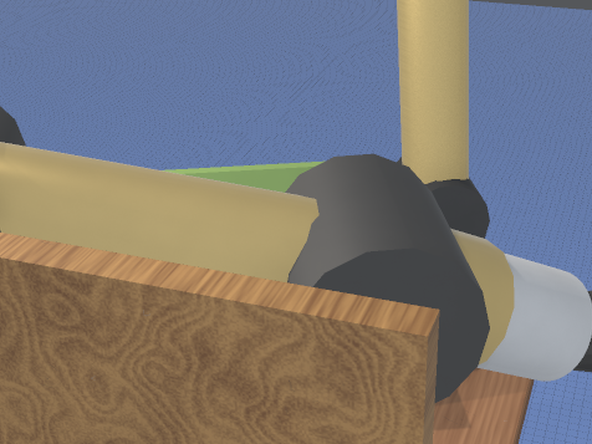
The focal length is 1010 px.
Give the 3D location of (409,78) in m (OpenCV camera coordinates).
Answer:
(0.110, -0.139, 0.978)

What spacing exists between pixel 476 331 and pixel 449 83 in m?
0.504

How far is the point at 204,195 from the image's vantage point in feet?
1.757

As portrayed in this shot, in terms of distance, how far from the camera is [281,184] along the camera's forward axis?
1.180 metres

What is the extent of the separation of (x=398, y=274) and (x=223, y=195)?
109 millimetres

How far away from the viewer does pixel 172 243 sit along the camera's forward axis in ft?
1.722

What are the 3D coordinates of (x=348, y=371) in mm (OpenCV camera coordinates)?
(21, 60, 411)

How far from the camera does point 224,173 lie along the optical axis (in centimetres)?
116.7

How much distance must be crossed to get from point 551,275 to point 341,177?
14.3 cm

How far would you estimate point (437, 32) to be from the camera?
3.097 ft

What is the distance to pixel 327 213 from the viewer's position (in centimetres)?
52.6

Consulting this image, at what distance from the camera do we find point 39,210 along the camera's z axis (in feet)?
1.753

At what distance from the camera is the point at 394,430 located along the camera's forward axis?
0.417m

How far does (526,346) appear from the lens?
1.876 ft

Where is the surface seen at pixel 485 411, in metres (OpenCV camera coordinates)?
(0.195, 0.194, 1.043)
